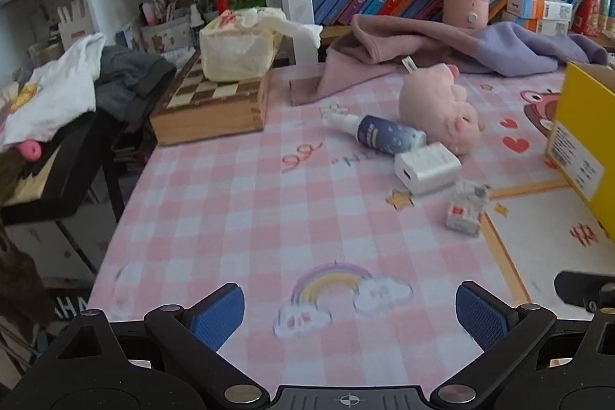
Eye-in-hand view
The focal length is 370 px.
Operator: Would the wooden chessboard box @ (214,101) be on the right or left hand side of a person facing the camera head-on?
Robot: Right
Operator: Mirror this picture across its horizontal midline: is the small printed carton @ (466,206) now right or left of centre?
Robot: Right
